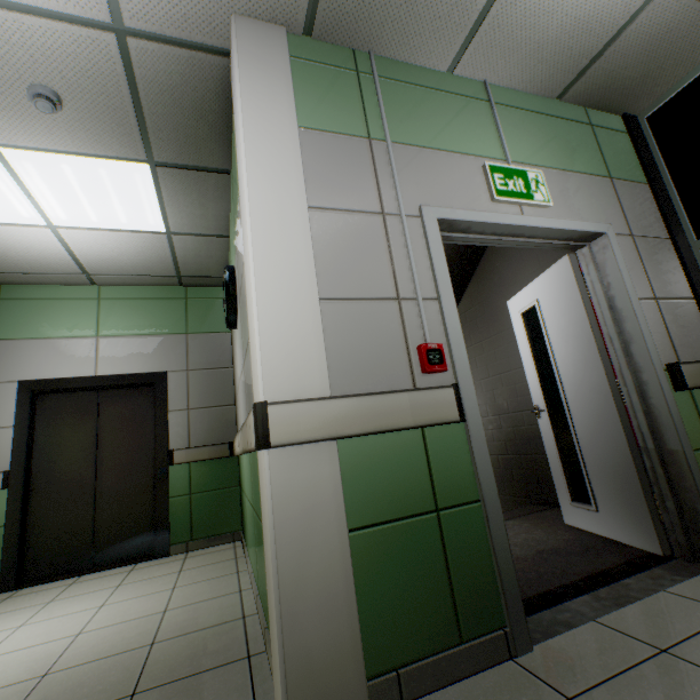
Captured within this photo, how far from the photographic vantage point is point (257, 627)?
2137 millimetres

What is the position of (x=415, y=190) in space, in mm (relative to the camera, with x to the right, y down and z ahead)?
(380, -923, 2097)

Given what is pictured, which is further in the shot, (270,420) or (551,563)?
(551,563)

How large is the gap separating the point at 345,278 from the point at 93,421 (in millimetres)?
4140

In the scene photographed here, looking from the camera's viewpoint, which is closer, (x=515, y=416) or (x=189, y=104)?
(x=189, y=104)

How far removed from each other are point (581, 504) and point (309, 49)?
12.3ft

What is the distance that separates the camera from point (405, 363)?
1.77m

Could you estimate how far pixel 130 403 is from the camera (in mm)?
4545

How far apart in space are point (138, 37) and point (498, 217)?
7.59 ft

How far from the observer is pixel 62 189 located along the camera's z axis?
305cm

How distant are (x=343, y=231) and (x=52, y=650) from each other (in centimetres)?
300

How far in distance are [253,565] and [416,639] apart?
170 cm

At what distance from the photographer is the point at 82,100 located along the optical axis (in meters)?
2.34

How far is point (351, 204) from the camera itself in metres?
1.93

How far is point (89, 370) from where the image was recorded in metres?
4.40

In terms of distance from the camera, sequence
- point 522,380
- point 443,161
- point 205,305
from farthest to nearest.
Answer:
1. point 205,305
2. point 522,380
3. point 443,161

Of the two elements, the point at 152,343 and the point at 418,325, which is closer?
the point at 418,325

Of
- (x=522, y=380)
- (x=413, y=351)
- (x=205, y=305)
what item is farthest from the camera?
(x=205, y=305)

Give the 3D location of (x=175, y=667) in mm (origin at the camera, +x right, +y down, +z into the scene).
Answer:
(-863, 1569, 1846)

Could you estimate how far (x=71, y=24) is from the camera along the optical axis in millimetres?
1948

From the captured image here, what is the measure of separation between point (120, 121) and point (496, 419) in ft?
15.9

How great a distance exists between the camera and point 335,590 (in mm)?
1382

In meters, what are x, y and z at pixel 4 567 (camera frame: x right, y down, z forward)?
(-3.43, 2.16, 3.69)
